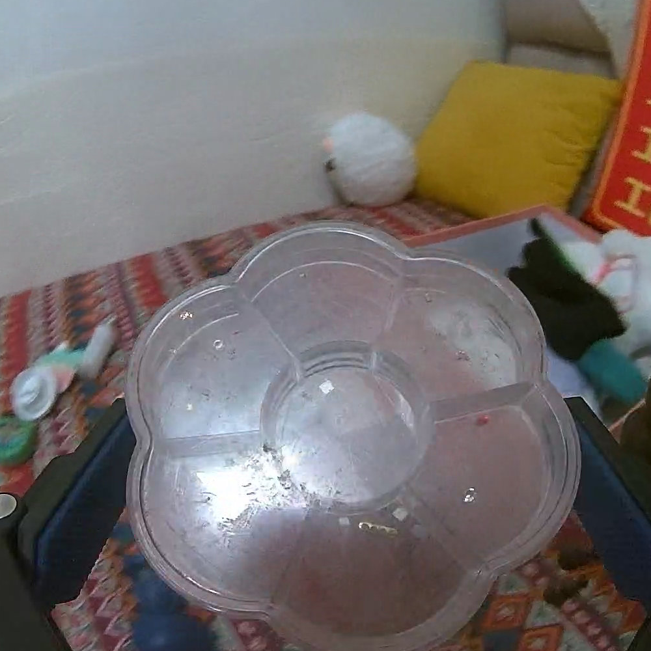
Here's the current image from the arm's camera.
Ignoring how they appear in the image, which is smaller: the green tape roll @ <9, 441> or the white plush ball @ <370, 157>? green tape roll
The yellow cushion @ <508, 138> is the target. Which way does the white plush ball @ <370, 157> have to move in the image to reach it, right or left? right
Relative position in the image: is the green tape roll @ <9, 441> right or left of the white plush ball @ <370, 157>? left
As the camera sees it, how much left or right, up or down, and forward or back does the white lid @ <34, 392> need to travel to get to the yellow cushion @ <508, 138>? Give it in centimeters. 62.4 to the right, 36.2 up, 42.3 forward
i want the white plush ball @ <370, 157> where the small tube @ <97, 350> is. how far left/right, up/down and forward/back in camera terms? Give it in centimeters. 32.4 to the left, 28.5 down, 36.0 back
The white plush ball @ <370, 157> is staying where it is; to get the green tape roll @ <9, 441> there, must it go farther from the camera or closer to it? farther
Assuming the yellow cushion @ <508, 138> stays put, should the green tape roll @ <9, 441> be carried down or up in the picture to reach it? up
